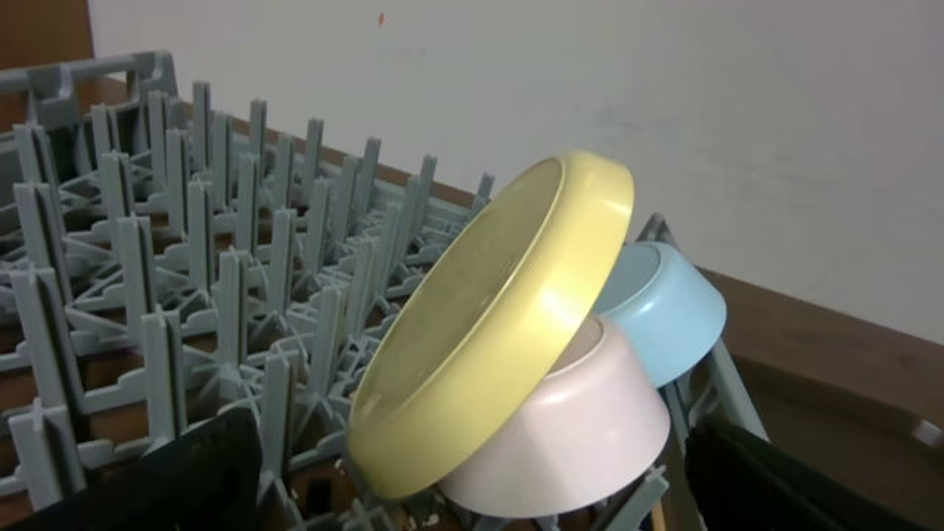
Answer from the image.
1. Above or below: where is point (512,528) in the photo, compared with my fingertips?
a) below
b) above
a
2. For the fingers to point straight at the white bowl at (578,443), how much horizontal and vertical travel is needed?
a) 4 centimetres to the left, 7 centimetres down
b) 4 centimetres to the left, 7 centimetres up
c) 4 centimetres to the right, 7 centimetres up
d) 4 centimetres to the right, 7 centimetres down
d
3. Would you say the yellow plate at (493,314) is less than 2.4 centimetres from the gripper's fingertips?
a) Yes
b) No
b
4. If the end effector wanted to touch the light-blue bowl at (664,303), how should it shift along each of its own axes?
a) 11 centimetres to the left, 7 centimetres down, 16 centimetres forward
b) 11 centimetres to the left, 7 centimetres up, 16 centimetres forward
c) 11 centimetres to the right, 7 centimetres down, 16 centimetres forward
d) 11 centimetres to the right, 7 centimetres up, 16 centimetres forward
c
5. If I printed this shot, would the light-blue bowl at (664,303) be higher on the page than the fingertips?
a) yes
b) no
a
